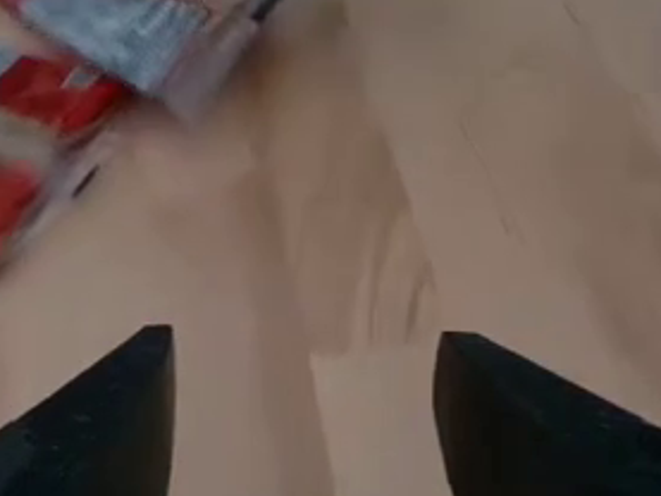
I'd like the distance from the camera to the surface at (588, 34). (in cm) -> about 33.5 cm
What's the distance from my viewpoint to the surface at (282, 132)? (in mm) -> about 299 mm
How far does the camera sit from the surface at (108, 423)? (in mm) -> about 73 mm
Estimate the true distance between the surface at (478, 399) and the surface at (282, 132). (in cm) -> about 21.9 cm
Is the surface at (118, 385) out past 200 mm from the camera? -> no
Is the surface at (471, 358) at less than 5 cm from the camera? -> no
